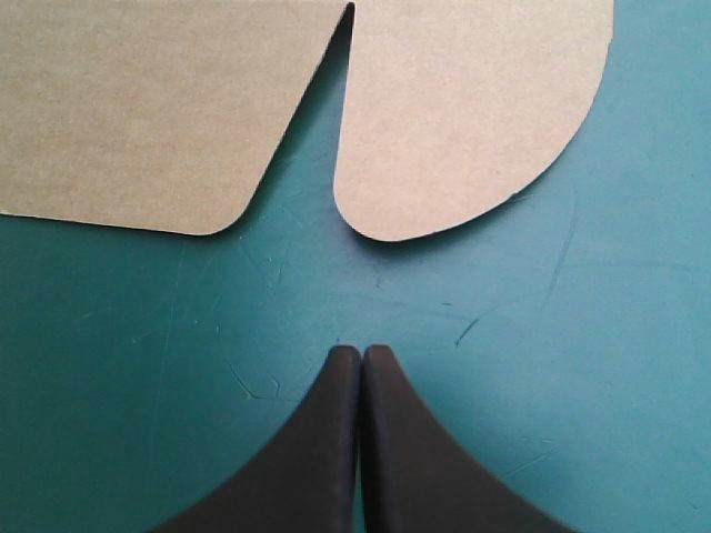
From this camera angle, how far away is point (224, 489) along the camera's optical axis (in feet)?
0.223

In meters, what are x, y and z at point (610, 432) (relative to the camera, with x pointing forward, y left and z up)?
(0.175, -0.081, -0.061)

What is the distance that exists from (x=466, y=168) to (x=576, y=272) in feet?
0.173

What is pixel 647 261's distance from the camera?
0.188m

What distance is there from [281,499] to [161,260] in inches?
6.46

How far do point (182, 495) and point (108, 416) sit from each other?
40 mm

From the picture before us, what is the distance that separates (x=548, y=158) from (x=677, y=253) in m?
0.053

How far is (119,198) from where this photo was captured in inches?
8.70

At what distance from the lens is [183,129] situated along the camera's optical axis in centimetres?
22.5

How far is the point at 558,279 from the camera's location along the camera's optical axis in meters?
0.191

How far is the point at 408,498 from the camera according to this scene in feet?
0.217

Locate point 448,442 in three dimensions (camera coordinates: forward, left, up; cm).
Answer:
(8.2, -1.4, -3.0)

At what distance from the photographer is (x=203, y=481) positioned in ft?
0.628

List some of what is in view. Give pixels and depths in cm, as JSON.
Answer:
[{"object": "rounded ear", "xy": [467, 123], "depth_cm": 20.4}]

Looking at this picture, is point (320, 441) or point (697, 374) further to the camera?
point (697, 374)

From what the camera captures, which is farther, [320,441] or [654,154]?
[654,154]

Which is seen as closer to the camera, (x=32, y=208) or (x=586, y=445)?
(x=586, y=445)

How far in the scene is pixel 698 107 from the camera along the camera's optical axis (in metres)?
0.199
